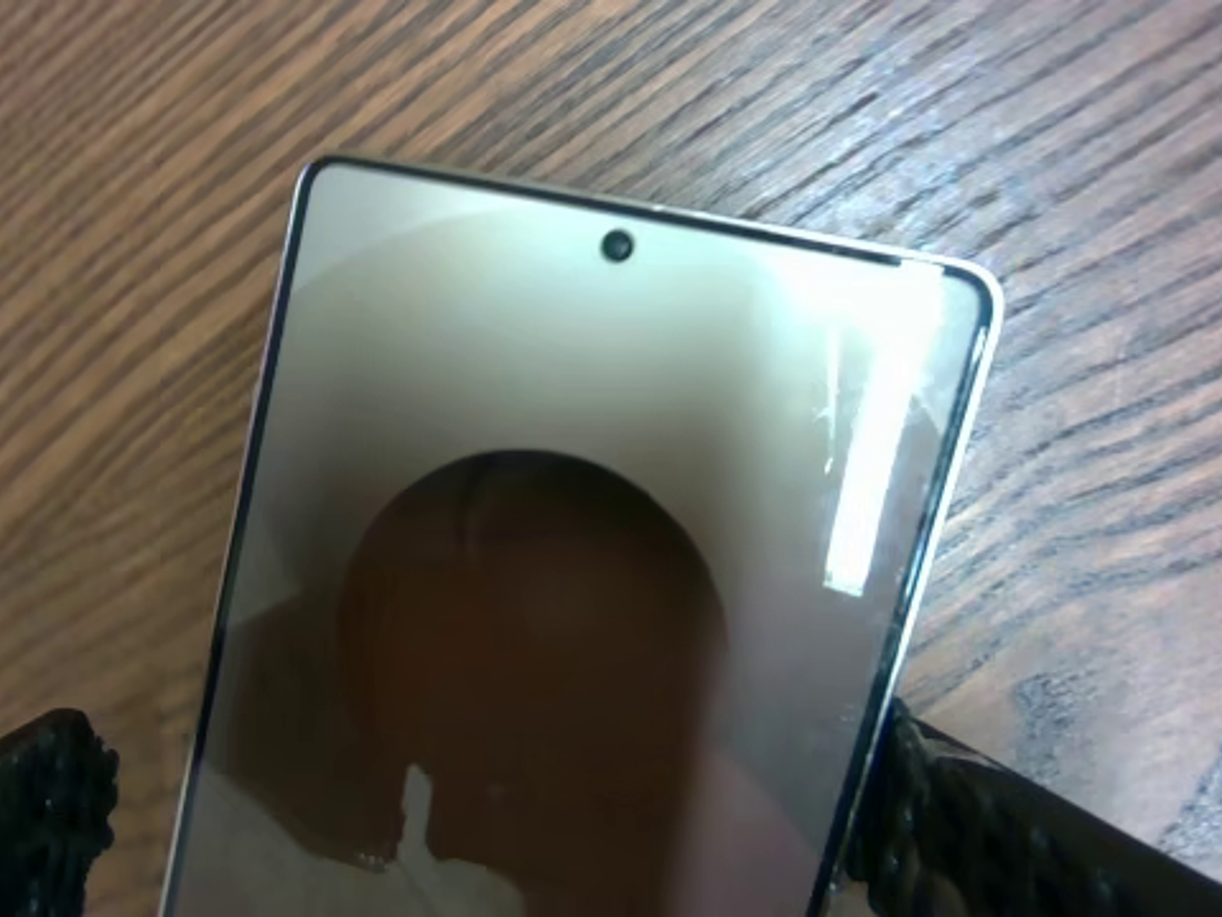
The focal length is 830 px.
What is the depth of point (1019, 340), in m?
0.093
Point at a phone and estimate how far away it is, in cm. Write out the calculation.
Location: (614, 403)
Endpoints: (234, 525), (902, 650)
Span in pixels = √((902 - 234)² + (650 - 525)²) = 680 px
Real span ≈ 7.7 cm
Depth = focal length · real span / span in pixels = 830 · 7.7 / 680 = 9.4 cm
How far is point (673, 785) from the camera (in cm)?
9.2
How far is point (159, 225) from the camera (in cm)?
11.3
